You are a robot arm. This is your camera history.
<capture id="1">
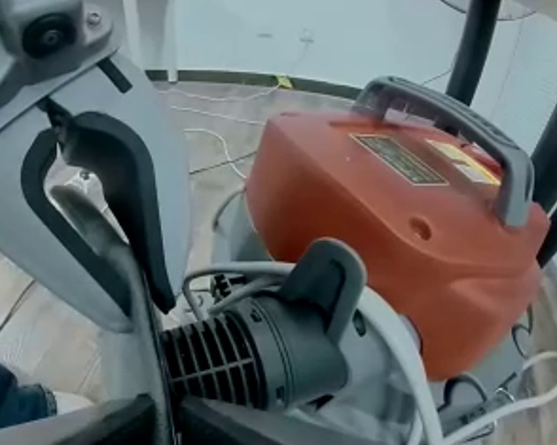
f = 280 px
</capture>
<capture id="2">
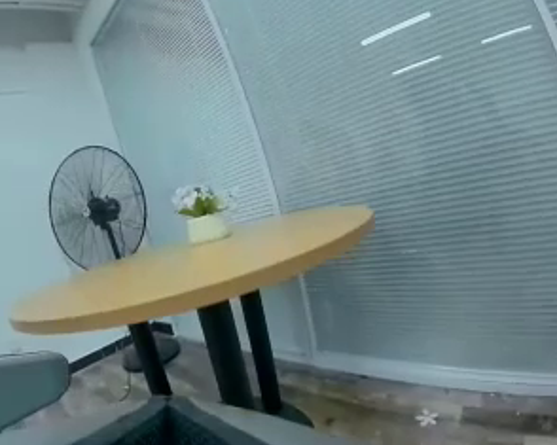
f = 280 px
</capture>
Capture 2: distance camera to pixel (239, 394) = 23.2 inches
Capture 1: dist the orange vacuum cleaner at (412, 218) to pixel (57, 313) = 25.0 inches
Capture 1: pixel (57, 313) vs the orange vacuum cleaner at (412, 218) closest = the orange vacuum cleaner at (412, 218)
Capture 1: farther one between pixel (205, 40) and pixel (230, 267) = pixel (205, 40)
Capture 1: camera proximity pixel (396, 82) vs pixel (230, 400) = pixel (230, 400)
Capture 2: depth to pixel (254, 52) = 46.3 inches
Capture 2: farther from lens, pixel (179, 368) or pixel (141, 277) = pixel (179, 368)
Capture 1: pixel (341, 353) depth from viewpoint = 5.0 inches
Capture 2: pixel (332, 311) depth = 50.5 inches
